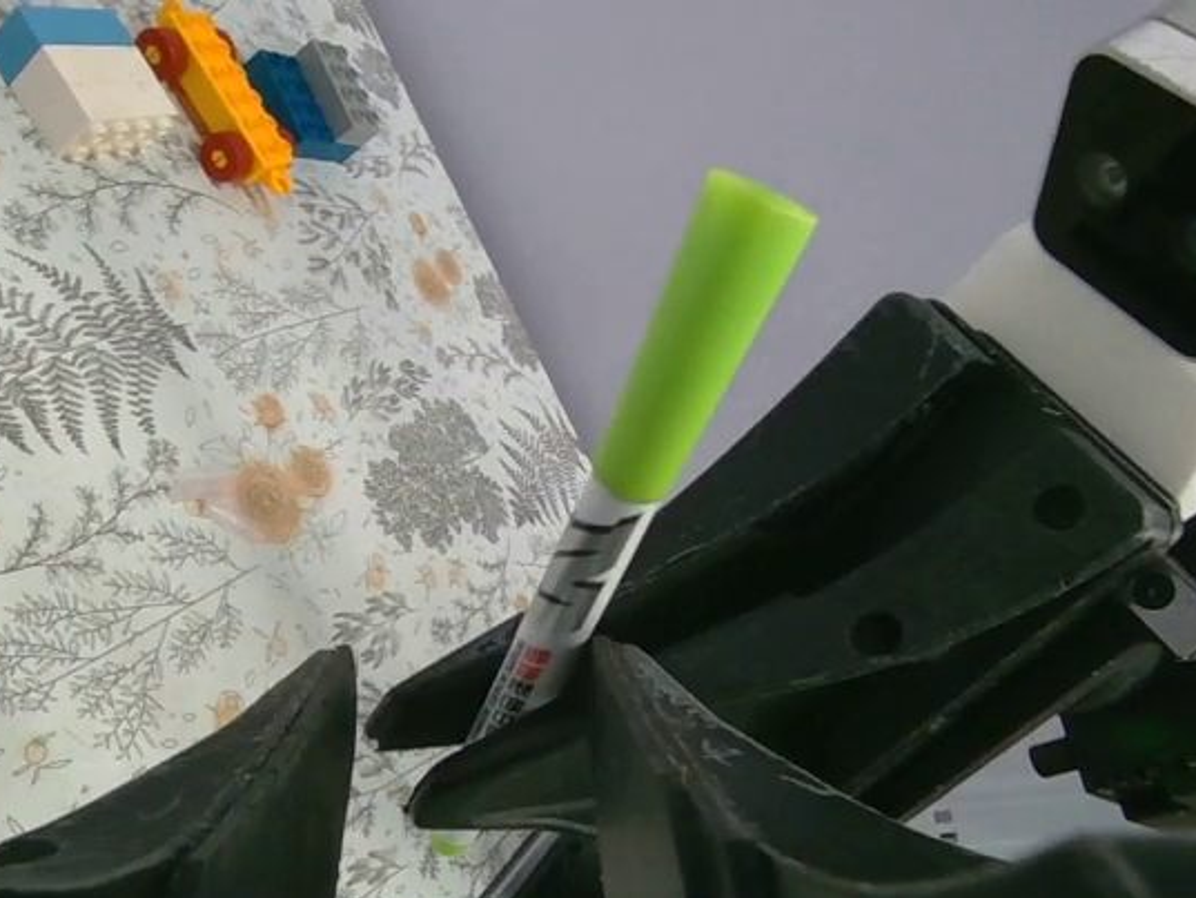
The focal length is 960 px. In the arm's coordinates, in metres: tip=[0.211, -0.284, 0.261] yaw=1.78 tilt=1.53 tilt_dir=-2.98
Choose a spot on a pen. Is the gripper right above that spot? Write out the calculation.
Pen: at (555, 613)
Going straight down, the gripper lands at: (475, 665)
Offset right in the image ≈ -0.003 m
Offset up in the image ≈ 0.001 m
Image right, in the arm's axes = (cos(yaw), sin(yaw)) = (cos(1.78), sin(1.78)) = (-0.208, 0.978)
Image up, in the arm's axes = (-sin(yaw), cos(yaw)) = (-0.978, -0.208)
Move = offset right * image right + offset up * image up = -0.003 * (-0.208, 0.978) + 0.001 * (-0.978, -0.208) = (0.000, -0.003) m
Goal = tip + move = (0.211, -0.284) + (0.000, -0.003) = (0.211, -0.287) m
Distance to move = sqrt(0.000^2 + (-0.003)^2) = 0.003 m
Lined up (within 0.02 m)? 0.003 < 0.02, so yes
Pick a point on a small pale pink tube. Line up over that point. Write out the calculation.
Small pale pink tube: at (217, 489)
Going straight down, the gripper lands at: (475, 665)
Offset right in the image ≈ 0.091 m, after correcting for the viewing angle (in raw pixels, the point is left of the landing spot)
Offset up in the image ≈ 0.223 m
Image right, in the arm's axes = (cos(yaw), sin(yaw)) = (cos(1.78), sin(1.78)) = (-0.208, 0.978)
Image up, in the arm's axes = (-sin(yaw), cos(yaw)) = (-0.978, -0.208)
Move = offset right * image right + offset up * image up = 0.091 * (-0.208, 0.978) + 0.223 * (-0.978, -0.208) = (-0.237, 0.043) m
Goal = tip + move = (0.211, -0.284) + (-0.237, 0.043) = (-0.026, -0.241) m
Distance to move = sqrt((-0.237)^2 + 0.043^2) = 0.241 m
Lined up before the move (within 0.02 m)? 0.241 >= 0.02, so no
